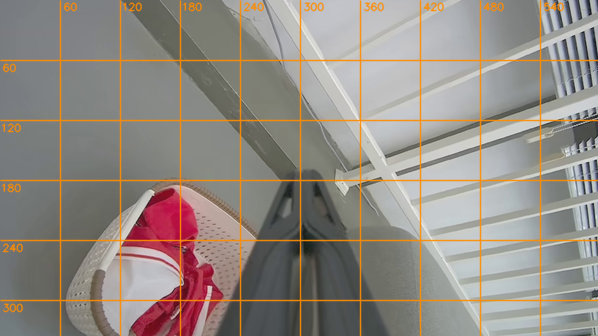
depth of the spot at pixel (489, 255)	45.3 in
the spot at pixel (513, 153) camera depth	41.5 in
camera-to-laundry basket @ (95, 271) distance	11.9 in
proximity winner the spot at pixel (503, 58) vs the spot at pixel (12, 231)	the spot at pixel (12, 231)
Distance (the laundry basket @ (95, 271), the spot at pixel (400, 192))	36.0 in
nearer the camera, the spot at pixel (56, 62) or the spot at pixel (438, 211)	the spot at pixel (56, 62)
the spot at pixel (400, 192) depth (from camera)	40.5 in
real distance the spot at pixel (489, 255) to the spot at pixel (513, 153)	15.7 in
